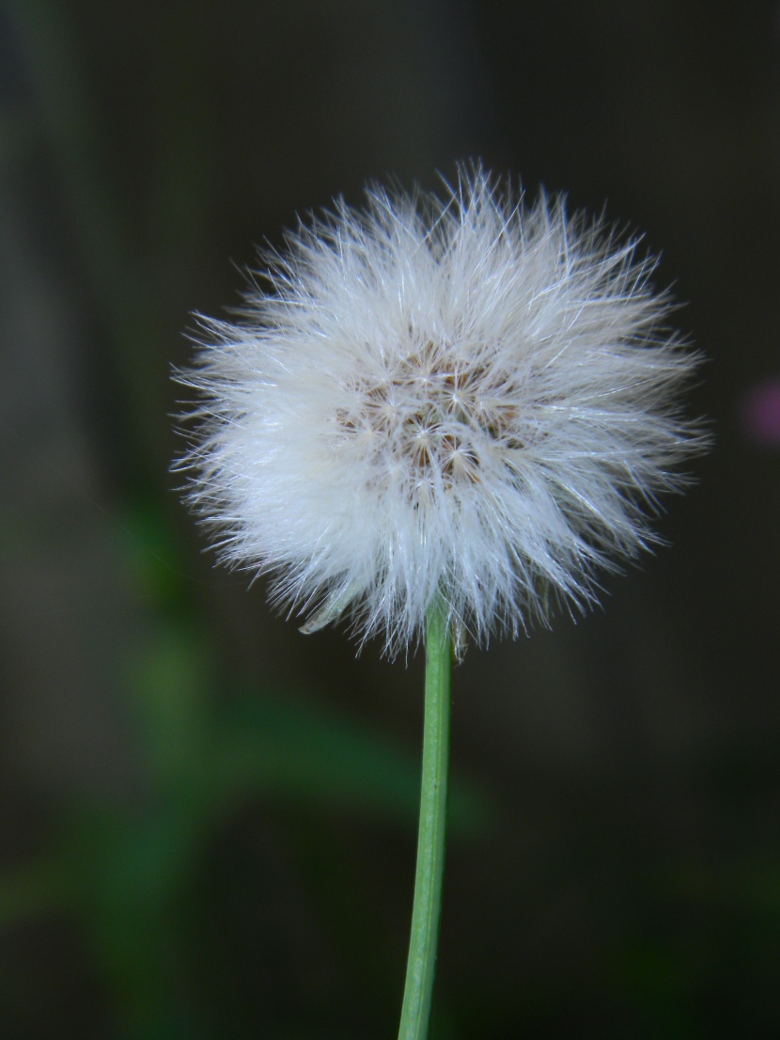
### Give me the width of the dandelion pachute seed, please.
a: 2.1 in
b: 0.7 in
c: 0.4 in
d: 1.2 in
d: 1.2 in

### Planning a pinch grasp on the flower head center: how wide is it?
0.4 in

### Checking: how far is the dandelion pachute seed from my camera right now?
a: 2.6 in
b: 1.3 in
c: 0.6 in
a: 2.6 in

